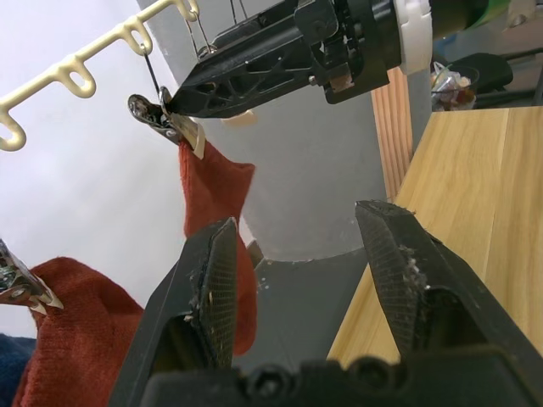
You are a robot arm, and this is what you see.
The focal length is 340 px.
Looking through the camera, the point at <379, 225> is about 0.085 metres away.
The point at <67, 64> has a depth from the camera of 0.144 metres.
Measured from the camera, the point at <146, 44> is 0.168 metres away.
Measured point to point, the point at <143, 340> and the point at <67, 64> are 0.137 metres apart.
